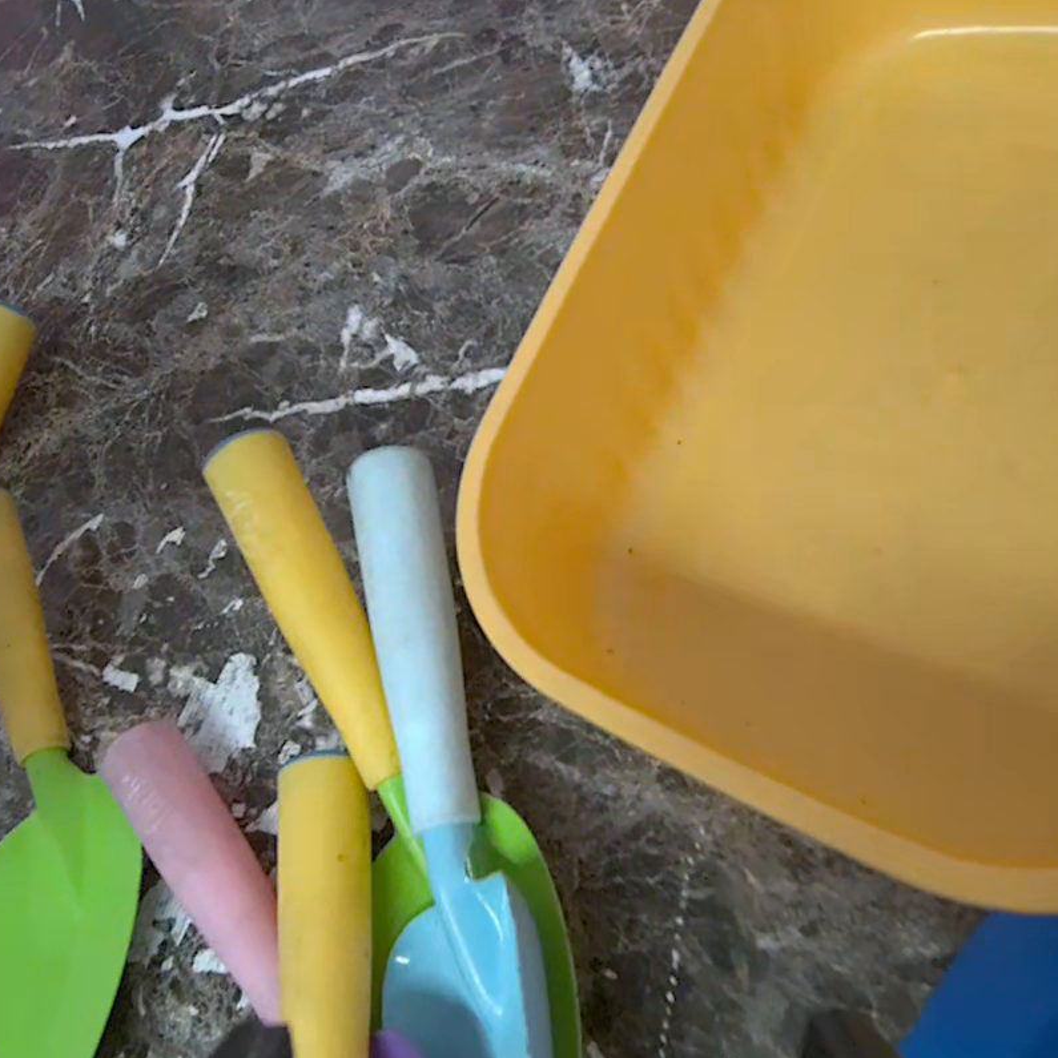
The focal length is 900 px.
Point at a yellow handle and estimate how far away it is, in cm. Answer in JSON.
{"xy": [258, 481], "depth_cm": 25.0}
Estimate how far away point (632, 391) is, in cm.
24.6
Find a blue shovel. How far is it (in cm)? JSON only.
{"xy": [462, 1002], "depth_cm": 22.1}
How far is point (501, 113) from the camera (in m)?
0.353
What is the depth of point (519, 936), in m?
0.187
